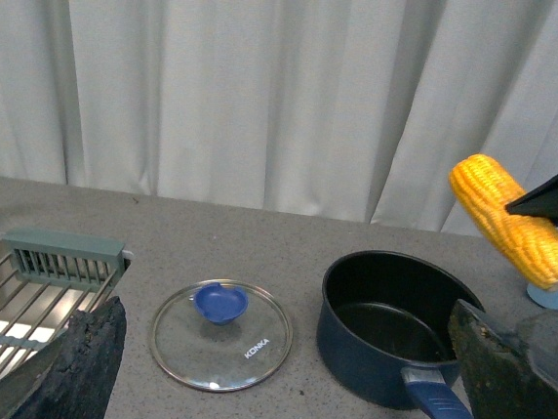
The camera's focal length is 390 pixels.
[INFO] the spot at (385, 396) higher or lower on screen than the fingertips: lower
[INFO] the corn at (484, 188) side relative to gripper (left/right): right
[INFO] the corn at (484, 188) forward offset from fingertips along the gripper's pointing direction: 9 inches
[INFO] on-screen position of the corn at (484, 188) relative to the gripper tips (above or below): above
